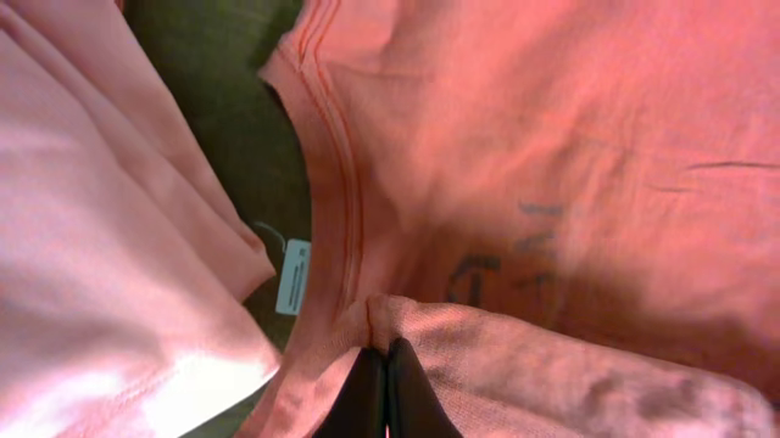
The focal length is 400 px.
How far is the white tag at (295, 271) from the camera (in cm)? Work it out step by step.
Actual size ~ 3.3 cm
Edge pixels: (287, 314), (301, 241)
Apparent size = sqrt((301 - 287)**2 + (314 - 241)**2) = 74 px
Distance from the camera = focal length * actual size / apparent size = 400 * 3.3 / 74 = 17.8 cm
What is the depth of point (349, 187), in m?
0.178
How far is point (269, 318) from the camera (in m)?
0.172
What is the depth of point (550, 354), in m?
0.183
